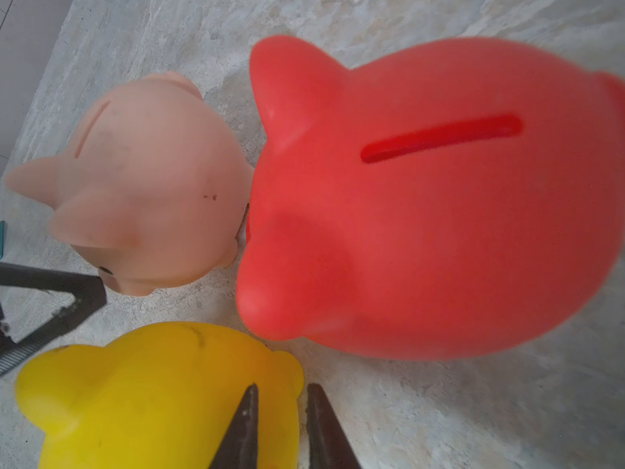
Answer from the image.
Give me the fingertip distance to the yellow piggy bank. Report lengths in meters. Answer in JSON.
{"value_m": 0.056}
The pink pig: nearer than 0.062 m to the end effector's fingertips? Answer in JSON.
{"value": false}
